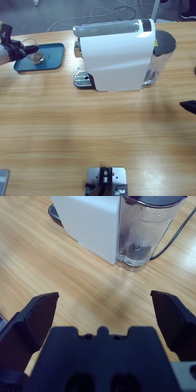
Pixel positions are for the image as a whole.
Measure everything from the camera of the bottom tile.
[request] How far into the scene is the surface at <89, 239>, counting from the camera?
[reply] approximately 0.291 meters
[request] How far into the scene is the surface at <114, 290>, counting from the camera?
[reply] approximately 0.293 meters
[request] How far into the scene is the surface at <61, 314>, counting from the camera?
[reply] approximately 0.286 meters
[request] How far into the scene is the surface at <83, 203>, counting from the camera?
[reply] approximately 0.212 meters
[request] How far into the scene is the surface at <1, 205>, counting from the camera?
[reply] approximately 0.440 meters
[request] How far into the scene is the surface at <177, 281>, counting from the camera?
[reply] approximately 0.285 meters
